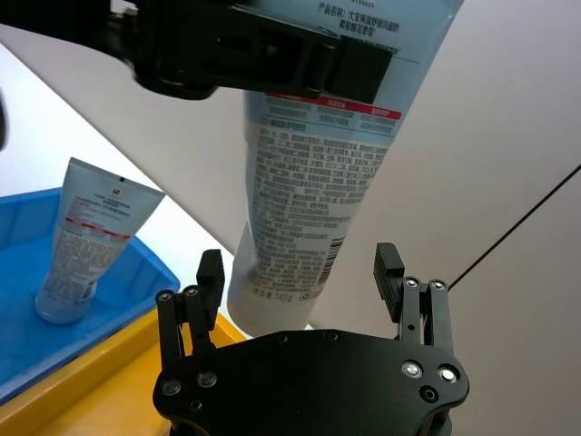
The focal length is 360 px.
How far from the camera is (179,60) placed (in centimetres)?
7.8

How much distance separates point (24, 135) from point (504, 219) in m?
0.65

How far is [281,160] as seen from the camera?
0.12 metres

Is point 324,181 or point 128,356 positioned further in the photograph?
point 128,356

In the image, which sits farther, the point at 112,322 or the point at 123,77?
the point at 123,77

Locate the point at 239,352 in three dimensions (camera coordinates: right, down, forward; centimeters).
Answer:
(-1.7, 4.4, 11.6)

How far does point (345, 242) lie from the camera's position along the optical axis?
510mm

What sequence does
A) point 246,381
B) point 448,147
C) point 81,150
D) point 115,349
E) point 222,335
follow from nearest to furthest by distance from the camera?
point 246,381
point 115,349
point 222,335
point 448,147
point 81,150

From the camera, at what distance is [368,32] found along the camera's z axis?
3.70 inches

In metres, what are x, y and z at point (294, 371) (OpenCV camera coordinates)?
(0.001, 0.047, 0.109)

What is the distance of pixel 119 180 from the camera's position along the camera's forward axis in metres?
0.25

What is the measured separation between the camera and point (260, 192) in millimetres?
126

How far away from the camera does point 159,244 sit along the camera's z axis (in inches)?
19.35

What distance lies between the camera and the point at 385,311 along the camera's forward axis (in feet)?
1.67

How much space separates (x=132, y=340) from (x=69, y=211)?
0.407 feet

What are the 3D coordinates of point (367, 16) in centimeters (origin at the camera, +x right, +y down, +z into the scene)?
(1.9, -5.2, 9.2)

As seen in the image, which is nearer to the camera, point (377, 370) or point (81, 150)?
point (377, 370)

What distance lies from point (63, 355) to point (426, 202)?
409mm

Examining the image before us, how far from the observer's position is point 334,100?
0.10m

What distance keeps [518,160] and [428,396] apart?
0.39m

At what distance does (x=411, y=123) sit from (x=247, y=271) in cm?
35.8

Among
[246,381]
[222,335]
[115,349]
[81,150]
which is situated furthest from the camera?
[81,150]

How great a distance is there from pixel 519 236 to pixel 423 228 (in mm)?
108
